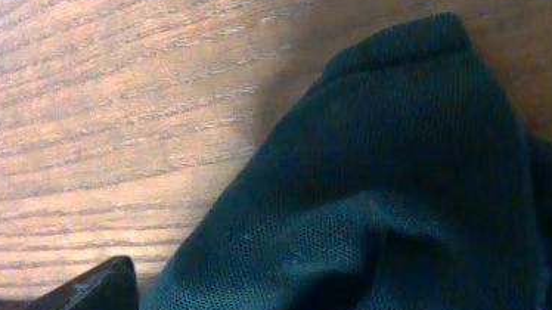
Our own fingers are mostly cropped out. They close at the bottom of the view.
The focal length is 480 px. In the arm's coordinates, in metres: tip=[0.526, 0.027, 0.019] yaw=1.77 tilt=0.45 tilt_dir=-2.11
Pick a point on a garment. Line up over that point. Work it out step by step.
Garment: pixel (421, 253)
Where the gripper would land: (350, 287)
Error right in the image ≈ 0.015 m
Error up in the image ≈ 0.009 m
Image right, in the arm's axes = (cos(yaw), sin(yaw)) = (cos(1.77), sin(1.77)) = (-0.198, 0.980)
Image up, in the arm's axes = (-sin(yaw), cos(yaw)) = (-0.980, -0.198)
Move = error right × image right + error up × image up = 0.015 × (-0.198, 0.980) + 0.009 × (-0.980, -0.198) = (-0.012, 0.013) m
New position = tip + move = (0.526, 0.027) + (-0.012, 0.013) = (0.514, 0.040) m
Distance to move = √((-0.012)² + 0.013²) = 0.018 m
Already lined up (within 0.02 m)? 0.018 < 0.02, so yes
